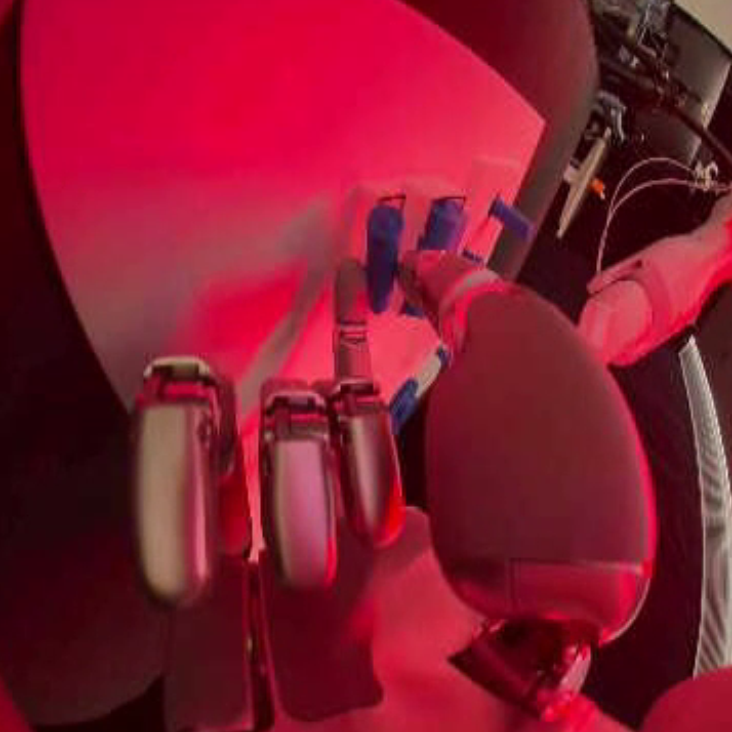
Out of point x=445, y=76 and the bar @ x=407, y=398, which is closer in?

Point x=445, y=76

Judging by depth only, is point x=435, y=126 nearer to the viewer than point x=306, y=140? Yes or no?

No

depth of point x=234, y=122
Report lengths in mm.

67 mm

